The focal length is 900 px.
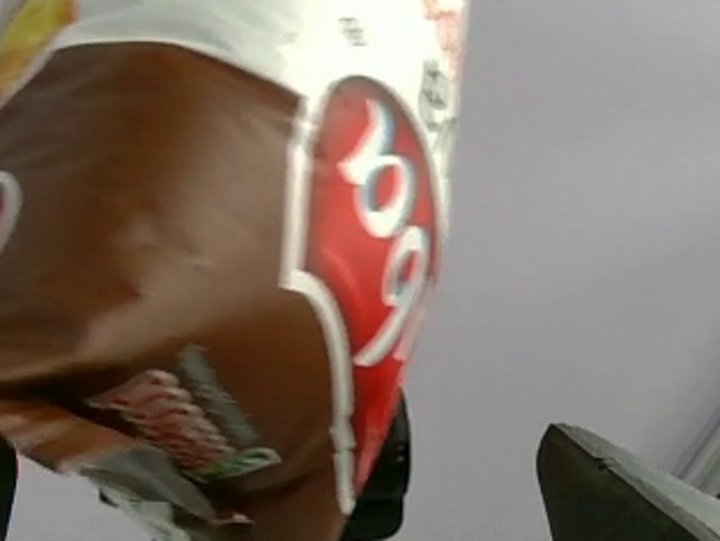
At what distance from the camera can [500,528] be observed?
0.76 metres

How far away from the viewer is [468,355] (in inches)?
29.14

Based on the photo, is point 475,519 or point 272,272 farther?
point 475,519

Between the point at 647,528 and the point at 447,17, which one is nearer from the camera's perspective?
the point at 647,528

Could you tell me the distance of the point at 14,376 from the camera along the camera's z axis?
0.10m

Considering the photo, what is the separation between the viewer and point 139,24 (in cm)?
13.5

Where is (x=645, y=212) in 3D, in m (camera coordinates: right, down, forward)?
(0.232, -0.046, 0.756)

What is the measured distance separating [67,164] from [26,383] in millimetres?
33

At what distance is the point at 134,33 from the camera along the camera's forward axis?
0.439 feet

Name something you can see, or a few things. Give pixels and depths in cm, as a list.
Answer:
- bag (224,215): 12.1 cm

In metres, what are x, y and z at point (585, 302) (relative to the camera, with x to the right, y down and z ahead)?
(0.185, 0.028, 0.755)

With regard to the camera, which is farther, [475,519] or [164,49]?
[475,519]

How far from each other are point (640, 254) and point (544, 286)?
0.09 m

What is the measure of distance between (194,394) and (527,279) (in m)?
0.64

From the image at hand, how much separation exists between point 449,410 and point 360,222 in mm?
614

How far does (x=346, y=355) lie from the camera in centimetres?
14.5

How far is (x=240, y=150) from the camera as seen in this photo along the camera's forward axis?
5.03 inches

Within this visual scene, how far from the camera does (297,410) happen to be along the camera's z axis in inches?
5.55
